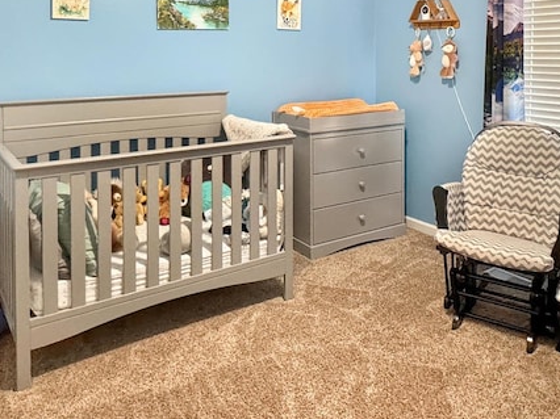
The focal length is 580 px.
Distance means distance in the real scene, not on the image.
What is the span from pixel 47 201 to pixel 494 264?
5.91ft

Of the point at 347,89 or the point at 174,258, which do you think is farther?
the point at 347,89

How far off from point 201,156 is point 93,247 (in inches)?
22.9

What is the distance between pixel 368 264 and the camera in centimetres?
339

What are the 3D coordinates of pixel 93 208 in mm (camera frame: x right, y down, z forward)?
(-808, -7, 2545)

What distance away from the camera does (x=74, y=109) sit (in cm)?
295

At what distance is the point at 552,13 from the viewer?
9.98ft

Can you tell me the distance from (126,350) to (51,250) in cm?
56

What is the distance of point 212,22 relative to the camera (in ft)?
11.3

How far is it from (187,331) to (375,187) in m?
1.66

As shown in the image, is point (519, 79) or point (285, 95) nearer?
point (519, 79)

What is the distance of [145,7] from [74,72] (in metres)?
0.54

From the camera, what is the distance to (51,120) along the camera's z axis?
113 inches

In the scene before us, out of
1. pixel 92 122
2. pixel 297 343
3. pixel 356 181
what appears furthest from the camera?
pixel 356 181

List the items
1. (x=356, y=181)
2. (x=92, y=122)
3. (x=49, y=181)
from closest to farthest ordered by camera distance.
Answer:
(x=49, y=181) < (x=92, y=122) < (x=356, y=181)

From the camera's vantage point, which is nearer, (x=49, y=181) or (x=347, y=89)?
(x=49, y=181)

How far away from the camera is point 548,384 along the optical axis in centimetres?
215

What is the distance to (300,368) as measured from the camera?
227cm

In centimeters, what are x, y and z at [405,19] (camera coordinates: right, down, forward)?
(85, -130, 393)

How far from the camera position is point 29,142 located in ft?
9.26

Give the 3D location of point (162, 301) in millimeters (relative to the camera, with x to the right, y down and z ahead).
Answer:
(-494, 385, 2470)

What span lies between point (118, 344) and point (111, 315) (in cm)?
20

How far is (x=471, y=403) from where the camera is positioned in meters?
2.02
